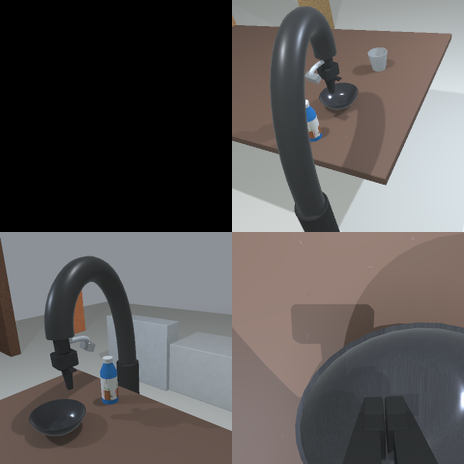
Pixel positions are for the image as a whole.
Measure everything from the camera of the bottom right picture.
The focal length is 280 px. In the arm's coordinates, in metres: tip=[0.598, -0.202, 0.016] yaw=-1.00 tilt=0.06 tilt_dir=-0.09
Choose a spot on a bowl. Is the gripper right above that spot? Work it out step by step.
Bowl: at (433, 384)
Going straight down, the gripper lands at: (374, 346)
Error right in the picture ≈ 0.043 m
Error up in the picture ≈ -0.038 m
Picture right, in the arm's axes = (cos(yaw), sin(yaw)) = (cos(-1.00), sin(-1.00)) = (0.540, -0.841)
Picture up, in the arm's axes = (-sin(yaw), cos(yaw)) = (0.841, 0.540)
Move = error right × picture right + error up × picture up = 0.043 × (0.540, -0.841) + (-0.038) × (0.841, 0.540) = (-0.009, -0.057) m
Goal = tip + move = (0.598, -0.202) + (-0.009, -0.057) = (0.589, -0.259) m
Length of the move = √((-0.009)² + (-0.057)²) = 0.058 m
Lined up (within 0.02 m)? 0.058 ≥ 0.02, so no
